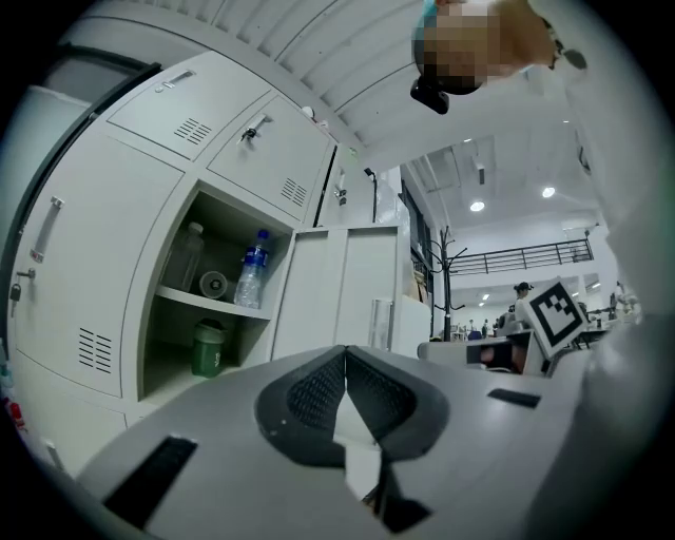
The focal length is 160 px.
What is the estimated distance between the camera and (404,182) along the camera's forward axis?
388.7 cm

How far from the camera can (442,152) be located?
10.788ft

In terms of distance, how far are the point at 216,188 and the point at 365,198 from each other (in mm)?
552

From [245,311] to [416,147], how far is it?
1.706 meters

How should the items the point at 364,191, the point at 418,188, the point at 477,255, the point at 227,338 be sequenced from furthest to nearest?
the point at 477,255 → the point at 418,188 → the point at 364,191 → the point at 227,338

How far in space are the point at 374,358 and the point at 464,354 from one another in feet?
0.409

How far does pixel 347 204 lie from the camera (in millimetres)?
528

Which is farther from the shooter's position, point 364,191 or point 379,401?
point 364,191

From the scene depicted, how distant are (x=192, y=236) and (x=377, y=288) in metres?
0.459

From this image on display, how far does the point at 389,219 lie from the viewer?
0.797 m

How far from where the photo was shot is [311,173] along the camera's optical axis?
44.4 centimetres

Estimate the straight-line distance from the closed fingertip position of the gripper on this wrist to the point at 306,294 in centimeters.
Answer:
22.6

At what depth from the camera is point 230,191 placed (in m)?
0.273

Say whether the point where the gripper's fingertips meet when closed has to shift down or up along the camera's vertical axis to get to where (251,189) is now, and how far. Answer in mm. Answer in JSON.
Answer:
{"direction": "up", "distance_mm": 232}

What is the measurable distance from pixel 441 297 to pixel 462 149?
14.376ft

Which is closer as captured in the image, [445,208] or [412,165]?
[412,165]

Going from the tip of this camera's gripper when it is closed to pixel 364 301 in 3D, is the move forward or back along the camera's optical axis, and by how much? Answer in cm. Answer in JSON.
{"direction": "forward", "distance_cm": 16.7}

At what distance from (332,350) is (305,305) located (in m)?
0.224

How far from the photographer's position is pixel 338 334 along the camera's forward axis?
0.272 m

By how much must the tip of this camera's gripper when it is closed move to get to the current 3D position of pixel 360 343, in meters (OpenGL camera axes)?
(0.027, -0.072, -0.143)

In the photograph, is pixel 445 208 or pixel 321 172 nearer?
pixel 321 172

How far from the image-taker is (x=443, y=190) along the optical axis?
4.243 metres

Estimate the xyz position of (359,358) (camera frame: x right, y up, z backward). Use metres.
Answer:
(0.012, -0.057, -0.094)

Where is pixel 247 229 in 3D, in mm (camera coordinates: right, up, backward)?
(-265, 115, -413)

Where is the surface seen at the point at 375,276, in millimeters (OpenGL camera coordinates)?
(66, -14, -285)

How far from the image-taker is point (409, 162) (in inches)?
135.73

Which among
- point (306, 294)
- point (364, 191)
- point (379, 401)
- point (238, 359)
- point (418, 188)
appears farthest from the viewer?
point (418, 188)
